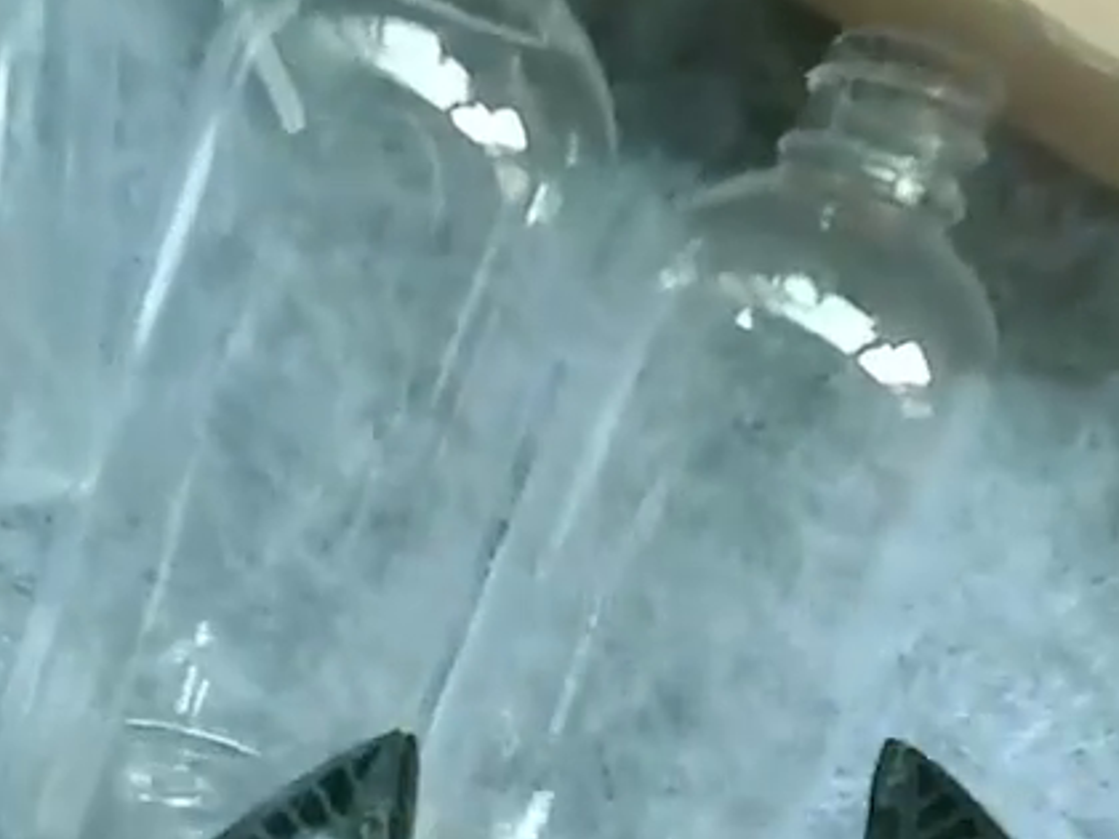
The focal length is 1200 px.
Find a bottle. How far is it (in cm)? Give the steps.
Pixel: (656, 677)
Edges: (527, 493), (865, 629)
Size in pixels = sqrt((865 - 527)^2 + (629 - 493)^2) = 364 px
Actual size ≈ 4.5 cm
Distance = focal length * actual size / size in pixels = 1200 * 4.5 / 364 = 14.8 cm
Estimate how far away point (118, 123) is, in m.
0.140
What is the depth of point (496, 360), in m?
0.143
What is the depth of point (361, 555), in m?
0.149
